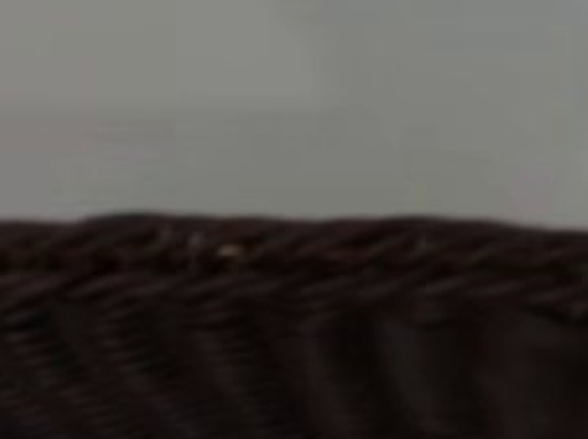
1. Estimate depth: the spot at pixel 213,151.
379 millimetres.
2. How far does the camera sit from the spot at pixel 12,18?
398 millimetres.
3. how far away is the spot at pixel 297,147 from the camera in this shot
375 millimetres.
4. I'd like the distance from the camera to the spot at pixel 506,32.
373 millimetres.
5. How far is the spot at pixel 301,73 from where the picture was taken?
382 millimetres.
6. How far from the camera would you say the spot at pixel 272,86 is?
383 millimetres.
